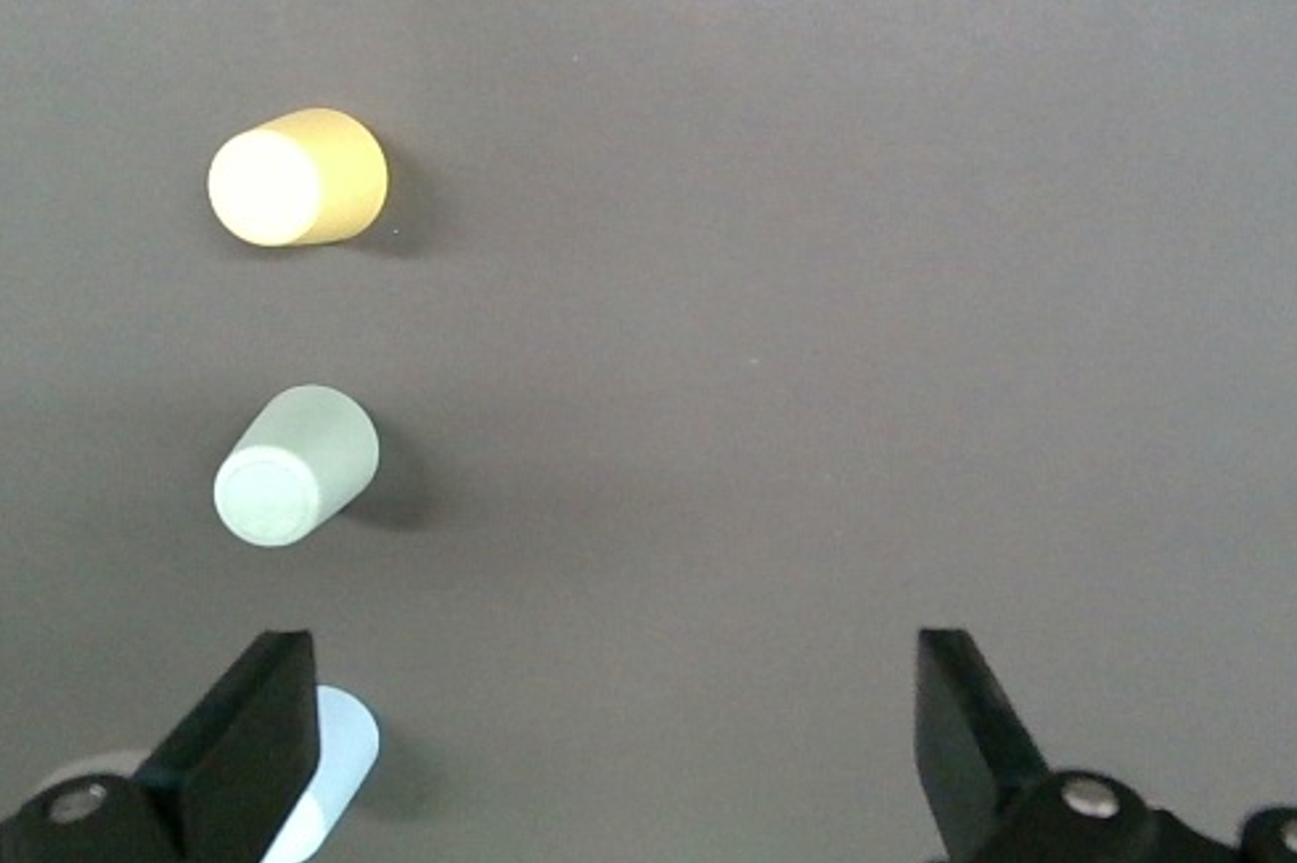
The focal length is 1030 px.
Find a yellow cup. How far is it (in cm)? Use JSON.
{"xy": [300, 181], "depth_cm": 50.0}
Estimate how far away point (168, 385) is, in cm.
60.7
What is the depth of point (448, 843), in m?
0.674
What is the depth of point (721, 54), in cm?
57.6
